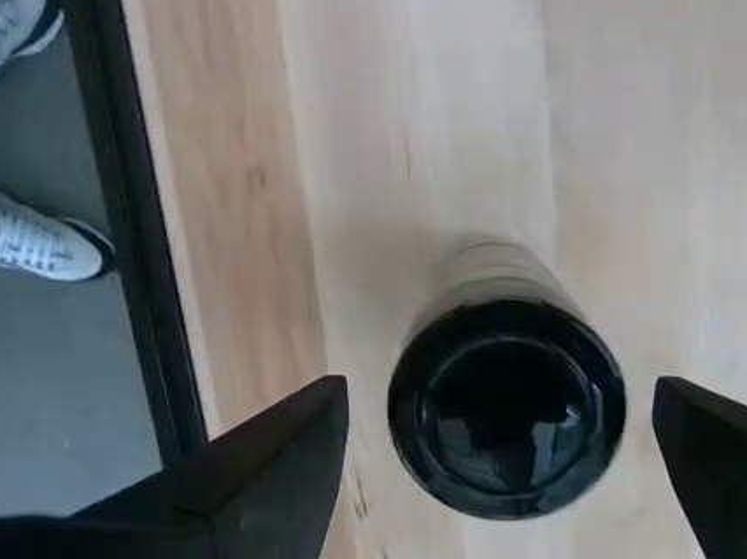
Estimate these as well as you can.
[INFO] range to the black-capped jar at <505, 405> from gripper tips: 0.6 centimeters.
